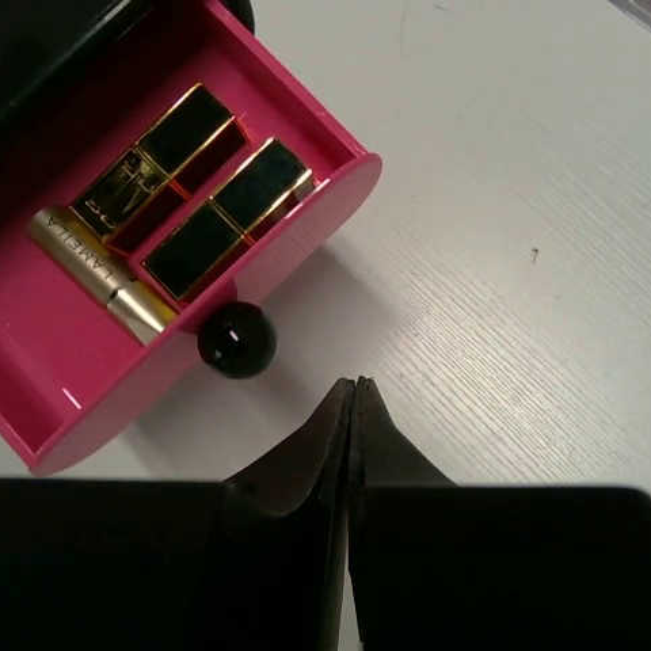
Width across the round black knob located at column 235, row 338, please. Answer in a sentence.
In reality, the round black knob located at column 235, row 338 is 2.8 centimeters wide.
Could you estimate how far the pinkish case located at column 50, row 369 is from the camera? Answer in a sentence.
From the lens, the pinkish case located at column 50, row 369 is about 21.9 centimeters away.
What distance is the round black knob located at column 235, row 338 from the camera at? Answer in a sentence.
The depth of the round black knob located at column 235, row 338 is 19.6 centimeters.
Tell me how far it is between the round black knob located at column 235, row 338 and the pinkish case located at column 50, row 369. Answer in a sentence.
A string stretched from the round black knob located at column 235, row 338 to the pinkish case located at column 50, row 369 would measure 8.8 centimeters.
